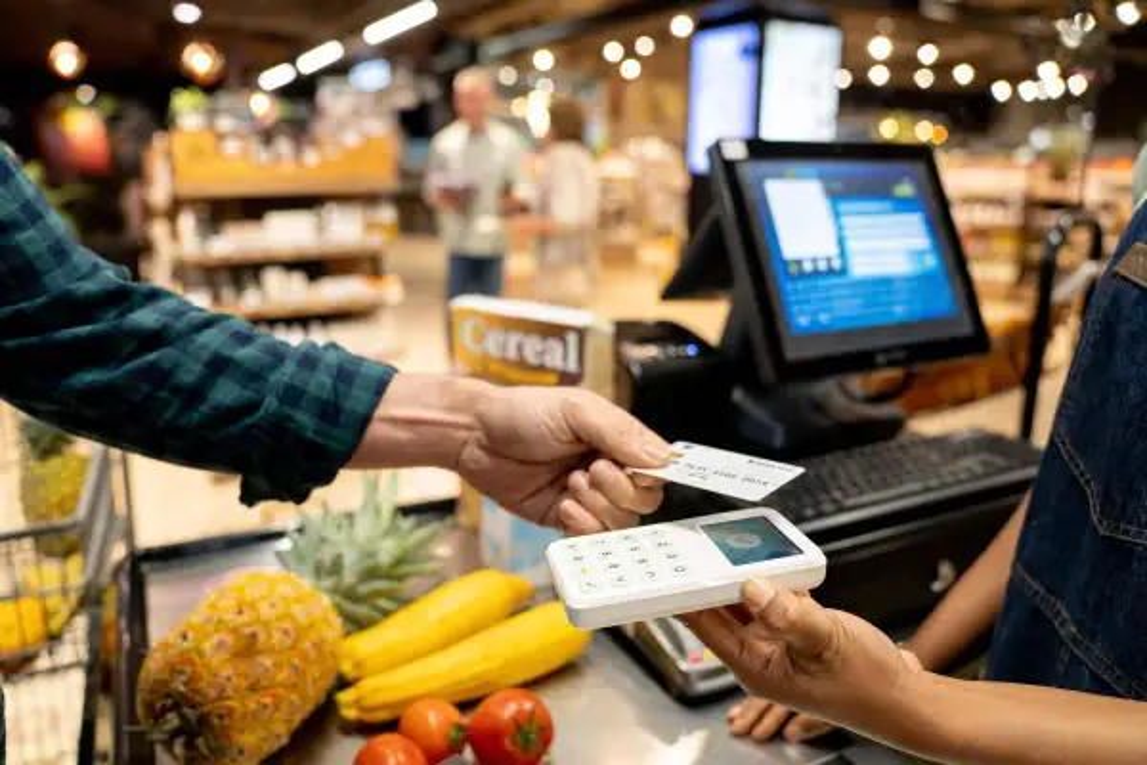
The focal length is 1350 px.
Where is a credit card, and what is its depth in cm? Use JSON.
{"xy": [723, 471], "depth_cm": 70.1}
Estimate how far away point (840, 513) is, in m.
0.86
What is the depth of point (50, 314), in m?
0.74
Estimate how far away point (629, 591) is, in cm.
62.8
